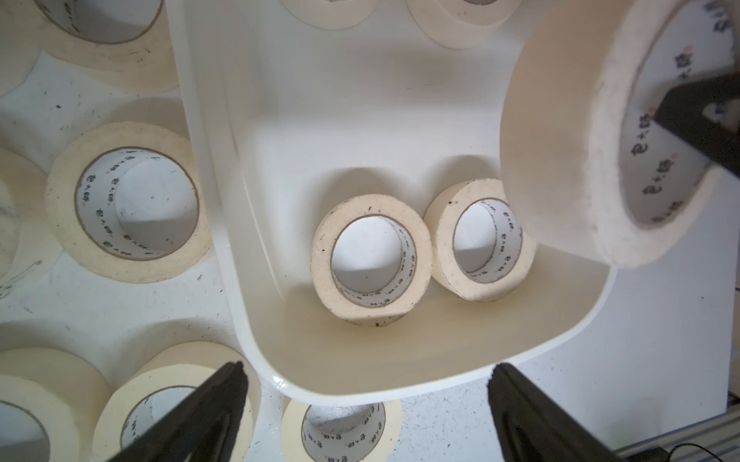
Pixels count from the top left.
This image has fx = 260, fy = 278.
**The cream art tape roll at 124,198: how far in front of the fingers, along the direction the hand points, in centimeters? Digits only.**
14.6

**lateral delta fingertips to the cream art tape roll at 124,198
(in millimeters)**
left: 209

